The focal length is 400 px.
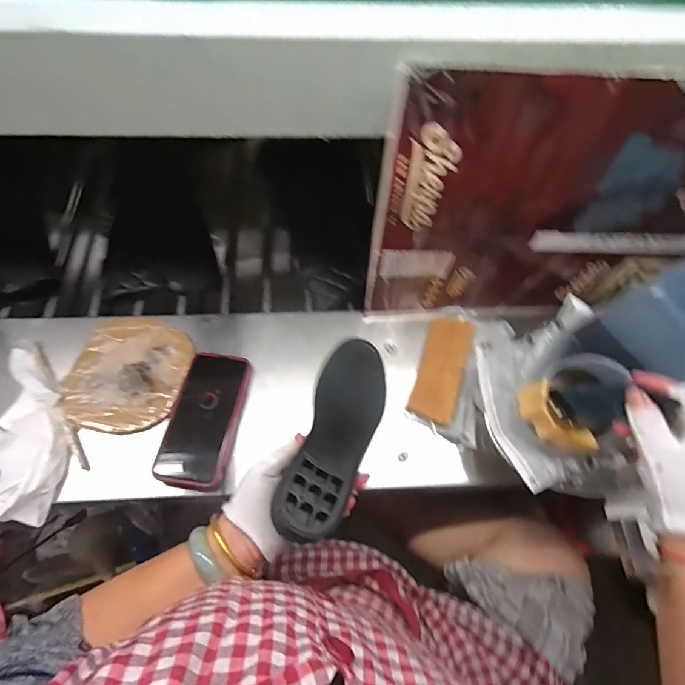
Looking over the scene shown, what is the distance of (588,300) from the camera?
0.527m

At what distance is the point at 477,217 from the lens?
41.3cm

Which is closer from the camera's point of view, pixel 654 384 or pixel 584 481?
pixel 654 384

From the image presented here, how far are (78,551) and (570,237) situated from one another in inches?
40.25

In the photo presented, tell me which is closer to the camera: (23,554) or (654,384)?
(654,384)

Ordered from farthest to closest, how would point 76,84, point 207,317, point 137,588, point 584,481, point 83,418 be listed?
point 207,317
point 83,418
point 584,481
point 137,588
point 76,84

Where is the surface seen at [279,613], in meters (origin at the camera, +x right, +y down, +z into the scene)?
(-0.044, 0.188, 0.279)

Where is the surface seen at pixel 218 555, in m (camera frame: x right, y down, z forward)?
(-0.116, 0.199, 0.376)

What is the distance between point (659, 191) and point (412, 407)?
0.338m

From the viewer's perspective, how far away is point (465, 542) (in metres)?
0.571

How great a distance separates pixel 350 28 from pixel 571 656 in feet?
2.249

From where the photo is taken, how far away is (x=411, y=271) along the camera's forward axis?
1.591 ft

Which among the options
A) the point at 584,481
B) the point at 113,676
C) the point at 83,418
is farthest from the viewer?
the point at 83,418

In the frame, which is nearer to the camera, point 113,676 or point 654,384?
point 113,676

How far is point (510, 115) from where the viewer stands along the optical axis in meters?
0.326

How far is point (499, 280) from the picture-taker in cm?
51.4

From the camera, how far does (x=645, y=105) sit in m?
0.317

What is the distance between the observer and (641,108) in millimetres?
318

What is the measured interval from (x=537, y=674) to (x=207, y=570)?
39.6cm

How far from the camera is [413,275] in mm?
490

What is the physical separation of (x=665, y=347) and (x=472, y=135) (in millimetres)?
261

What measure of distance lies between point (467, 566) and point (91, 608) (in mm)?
437

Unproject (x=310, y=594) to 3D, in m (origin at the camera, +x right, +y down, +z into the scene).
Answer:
(-0.026, 0.205, 0.327)
